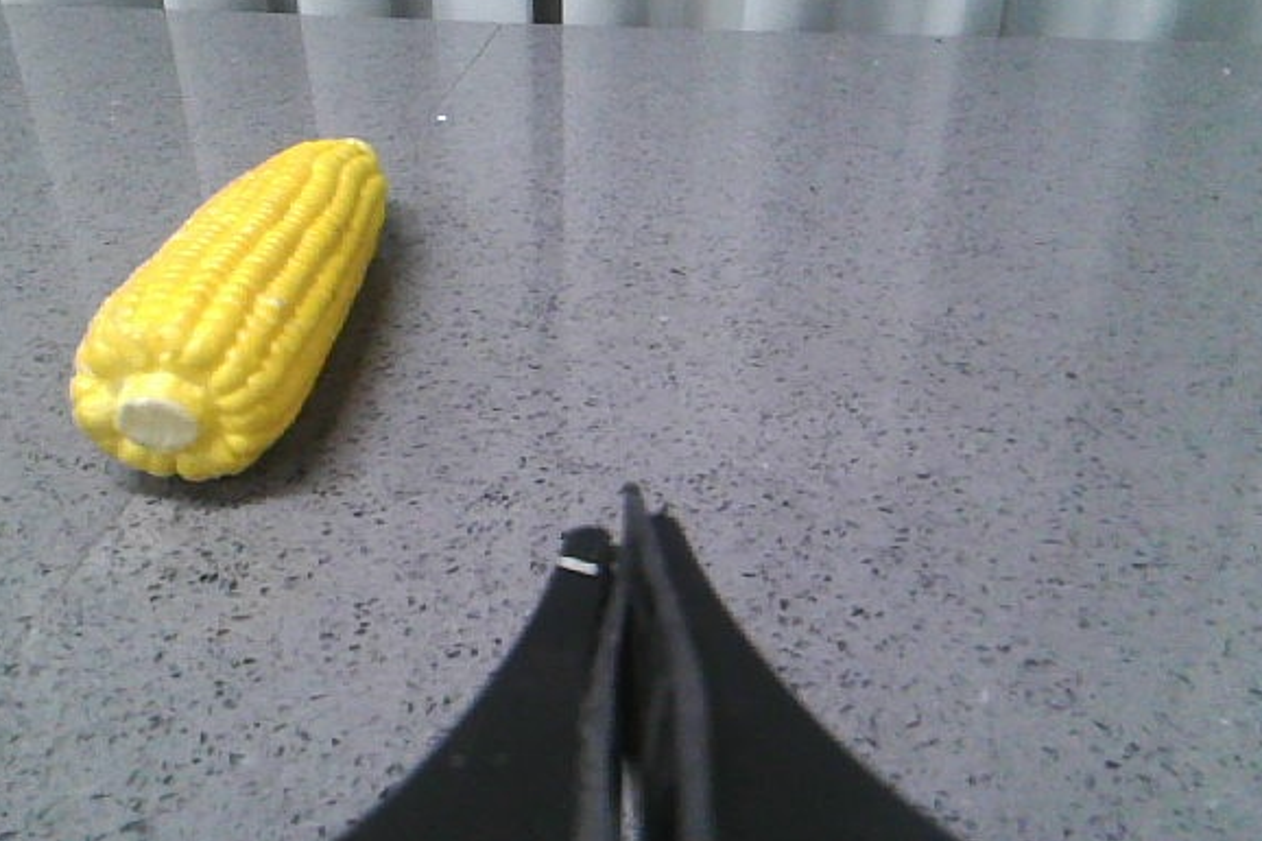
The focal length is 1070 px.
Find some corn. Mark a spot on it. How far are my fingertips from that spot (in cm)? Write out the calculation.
Where the fingertips would meet: pixel (636, 606), depth ≈ 11.7 cm
Corn: pixel (201, 359), depth ≈ 23.4 cm
Forward = object depth - fingertip depth = 23.4 - 11.7 = 11.7 cm
Right of the fingertips ≈ -9.1 cm
Down from the fingertips ≈ -2.1 cm
Straight-line distance = √(forward² + right² + down²) = √(11.7² + (-9.1)² + (-2.1)²) = 15.0 cm
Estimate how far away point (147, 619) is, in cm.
21.6
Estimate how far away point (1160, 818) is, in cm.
17.9
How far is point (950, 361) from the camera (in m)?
0.310
